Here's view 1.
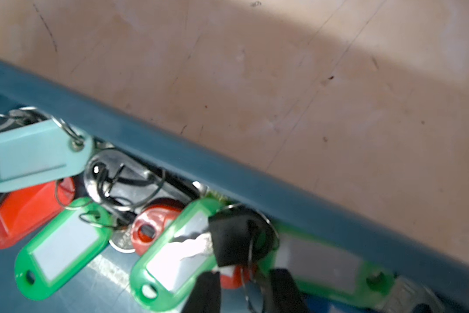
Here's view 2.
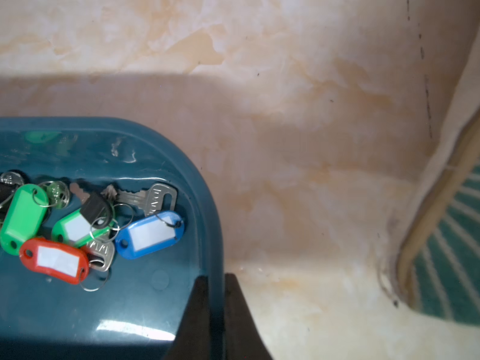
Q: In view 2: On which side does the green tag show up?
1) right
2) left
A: 2
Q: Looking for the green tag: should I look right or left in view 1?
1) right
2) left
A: 2
